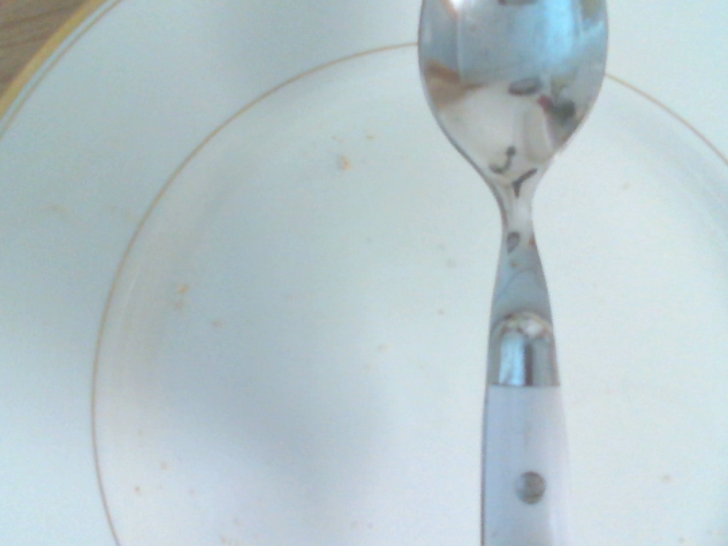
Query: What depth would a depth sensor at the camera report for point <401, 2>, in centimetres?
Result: 20.2cm.
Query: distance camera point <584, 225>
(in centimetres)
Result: 20.5cm.
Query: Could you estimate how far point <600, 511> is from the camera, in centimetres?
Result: 19.7cm.
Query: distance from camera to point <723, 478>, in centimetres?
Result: 19.8cm.
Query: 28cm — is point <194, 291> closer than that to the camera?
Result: Yes.
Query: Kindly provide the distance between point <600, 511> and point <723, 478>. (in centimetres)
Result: 3.0cm.
